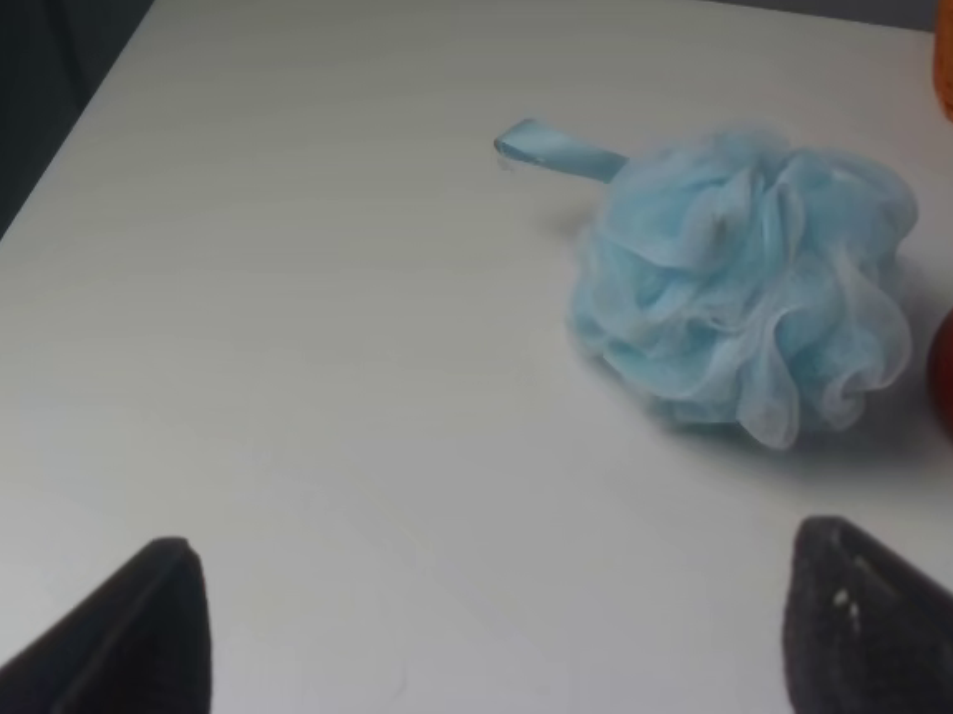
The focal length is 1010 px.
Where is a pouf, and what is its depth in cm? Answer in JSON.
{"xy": [743, 285], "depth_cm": 34.4}
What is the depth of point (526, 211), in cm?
49.4
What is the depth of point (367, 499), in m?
0.366
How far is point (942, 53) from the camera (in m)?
0.579
